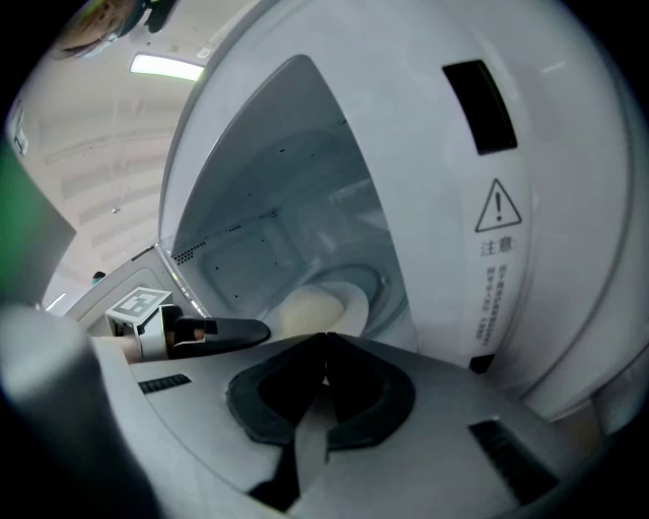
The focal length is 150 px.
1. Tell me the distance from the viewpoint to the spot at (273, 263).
34.2 cm.
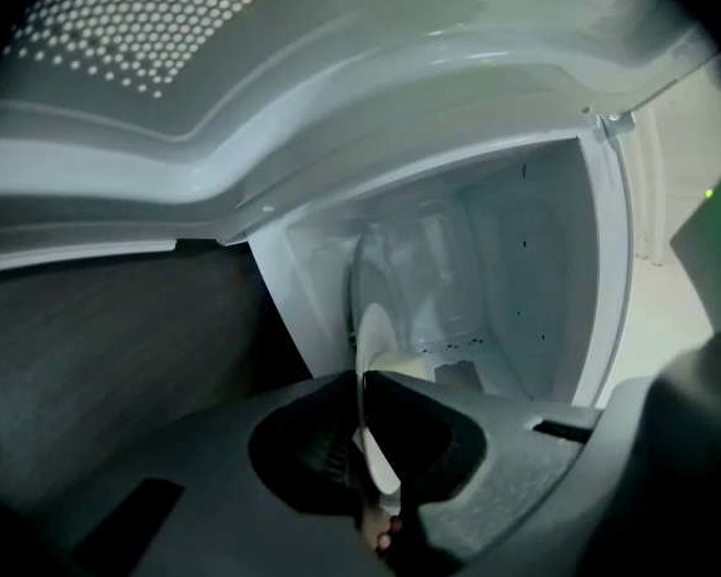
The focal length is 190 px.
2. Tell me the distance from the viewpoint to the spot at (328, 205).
9.2 cm.
